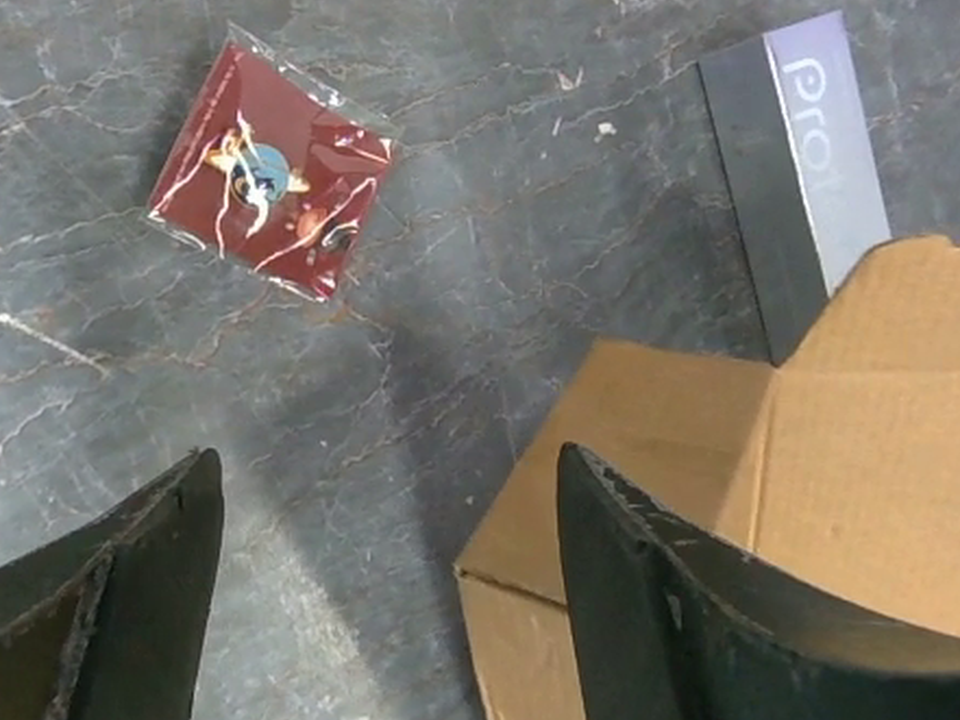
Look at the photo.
### Where would you grab the small red packet @ (277, 166), its right or left side, to pull it in toward the middle of the image?
right

### The small red packet @ (277, 166) never gets reached by a sideways scan starting at the image centre if the scan goes which way, right or left?
right

